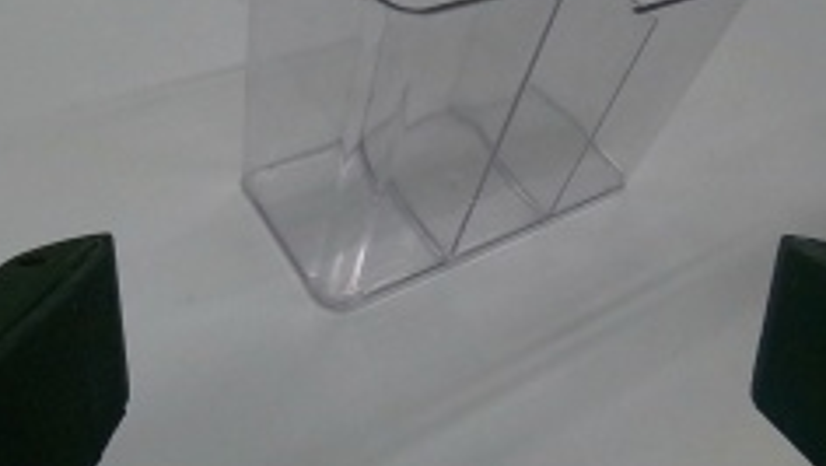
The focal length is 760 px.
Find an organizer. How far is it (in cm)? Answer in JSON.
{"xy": [470, 61], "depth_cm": 15.6}
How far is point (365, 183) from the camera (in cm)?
17.6
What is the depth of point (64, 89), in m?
0.247
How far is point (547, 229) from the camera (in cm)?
25.2
